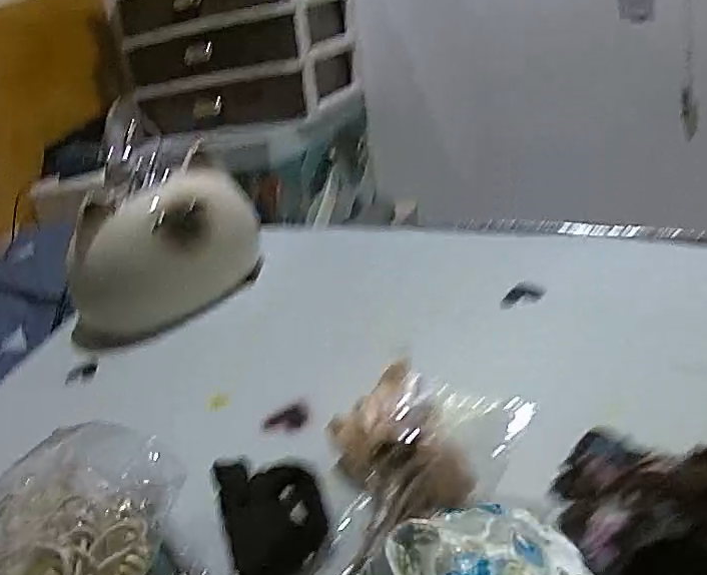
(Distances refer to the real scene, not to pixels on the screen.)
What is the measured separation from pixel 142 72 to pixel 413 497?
1074mm

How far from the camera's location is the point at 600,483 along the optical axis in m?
0.31

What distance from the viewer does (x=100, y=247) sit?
23.40 inches

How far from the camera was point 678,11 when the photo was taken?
1030 millimetres

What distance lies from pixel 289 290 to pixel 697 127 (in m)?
0.80

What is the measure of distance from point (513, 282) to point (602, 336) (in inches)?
4.08

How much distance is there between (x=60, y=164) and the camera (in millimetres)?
1309

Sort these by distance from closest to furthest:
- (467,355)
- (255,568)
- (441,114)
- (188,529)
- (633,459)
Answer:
(633,459), (255,568), (188,529), (467,355), (441,114)

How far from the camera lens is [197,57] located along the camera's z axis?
3.801 ft

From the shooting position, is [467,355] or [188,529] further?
[467,355]

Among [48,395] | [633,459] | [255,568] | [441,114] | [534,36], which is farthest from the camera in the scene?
[441,114]

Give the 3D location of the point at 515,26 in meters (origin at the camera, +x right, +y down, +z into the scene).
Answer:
(0.244, -0.439, 1.162)

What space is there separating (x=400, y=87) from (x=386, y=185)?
0.639 feet

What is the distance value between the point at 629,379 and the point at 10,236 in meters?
1.15

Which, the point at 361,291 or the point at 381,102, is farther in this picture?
the point at 381,102

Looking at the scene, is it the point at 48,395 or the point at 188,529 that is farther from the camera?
the point at 48,395

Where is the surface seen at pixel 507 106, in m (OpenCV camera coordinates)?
(0.248, -0.314, 1.233)

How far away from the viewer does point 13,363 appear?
35.74 inches

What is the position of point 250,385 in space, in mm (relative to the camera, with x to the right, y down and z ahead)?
(-72, 66, 517)

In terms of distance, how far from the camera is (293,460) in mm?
434

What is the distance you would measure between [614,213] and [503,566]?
1193 millimetres

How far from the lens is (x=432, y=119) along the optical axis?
4.283 ft

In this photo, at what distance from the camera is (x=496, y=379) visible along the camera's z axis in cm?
46.2
